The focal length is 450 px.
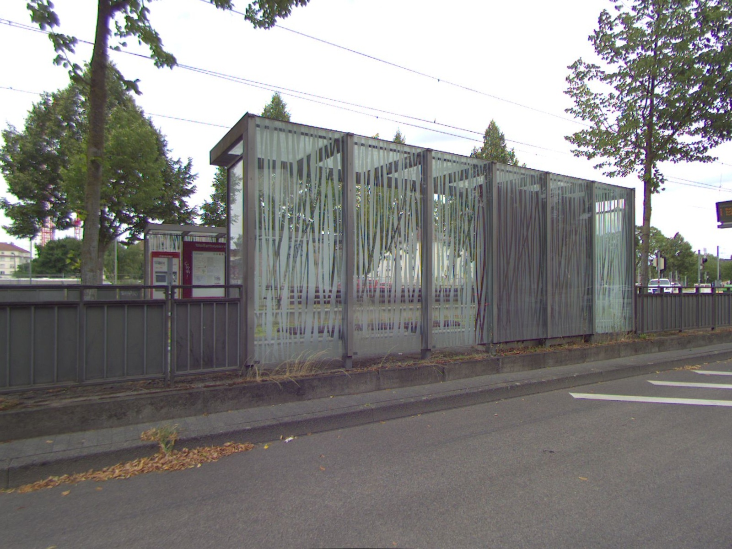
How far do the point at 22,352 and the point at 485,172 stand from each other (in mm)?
5794

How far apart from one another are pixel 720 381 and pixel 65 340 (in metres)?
8.23

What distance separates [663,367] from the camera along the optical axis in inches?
295

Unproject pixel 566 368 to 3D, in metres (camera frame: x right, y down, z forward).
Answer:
(2.94, 1.32, 6.63)

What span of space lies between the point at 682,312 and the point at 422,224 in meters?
7.06

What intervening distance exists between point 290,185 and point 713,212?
14898mm

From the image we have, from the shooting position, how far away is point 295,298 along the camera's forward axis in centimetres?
521

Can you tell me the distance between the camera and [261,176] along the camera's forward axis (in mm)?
4814

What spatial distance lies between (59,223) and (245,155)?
2409cm

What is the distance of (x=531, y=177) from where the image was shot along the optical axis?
7.26 m

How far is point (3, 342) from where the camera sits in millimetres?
3670

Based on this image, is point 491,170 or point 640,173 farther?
point 640,173

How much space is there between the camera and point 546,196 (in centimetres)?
748

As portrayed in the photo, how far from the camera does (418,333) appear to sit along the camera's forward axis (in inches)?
241

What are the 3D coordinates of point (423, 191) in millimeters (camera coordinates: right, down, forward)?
(757, -1044, 5948)

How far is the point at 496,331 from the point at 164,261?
1228 centimetres

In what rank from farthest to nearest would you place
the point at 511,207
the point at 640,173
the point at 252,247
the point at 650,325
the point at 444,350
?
the point at 640,173 → the point at 650,325 → the point at 511,207 → the point at 444,350 → the point at 252,247

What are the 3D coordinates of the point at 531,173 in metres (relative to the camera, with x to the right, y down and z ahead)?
(2.63, -1.55, 7.20)

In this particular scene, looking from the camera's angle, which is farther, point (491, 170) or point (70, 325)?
point (491, 170)

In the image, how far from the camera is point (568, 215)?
7.68m

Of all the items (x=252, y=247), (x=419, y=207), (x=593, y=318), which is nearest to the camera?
(x=252, y=247)

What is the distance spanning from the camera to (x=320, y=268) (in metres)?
5.24

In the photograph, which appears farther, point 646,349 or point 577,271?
point 646,349
